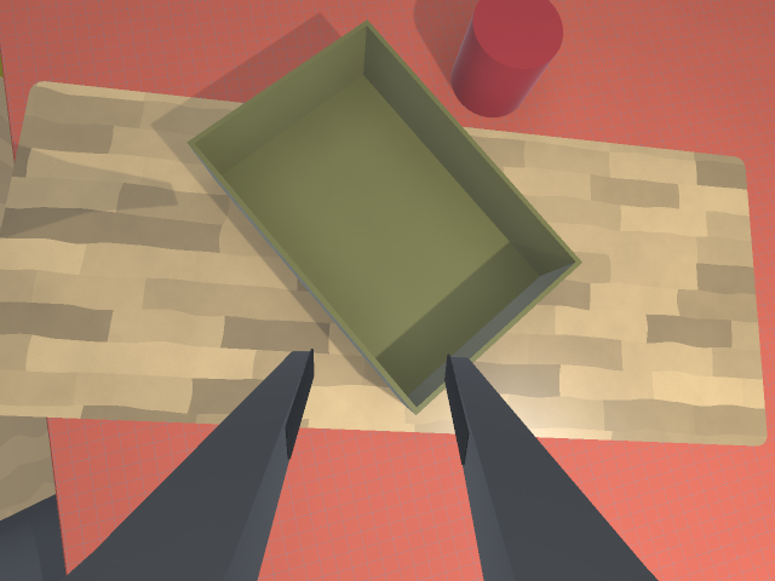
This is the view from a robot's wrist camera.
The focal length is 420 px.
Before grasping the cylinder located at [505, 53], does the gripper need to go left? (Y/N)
N
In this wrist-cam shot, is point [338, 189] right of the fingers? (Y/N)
N
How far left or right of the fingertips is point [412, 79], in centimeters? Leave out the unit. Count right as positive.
1.7
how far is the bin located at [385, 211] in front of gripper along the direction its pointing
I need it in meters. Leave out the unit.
0.198
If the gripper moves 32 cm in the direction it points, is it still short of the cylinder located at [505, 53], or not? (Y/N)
N
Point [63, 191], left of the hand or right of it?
left
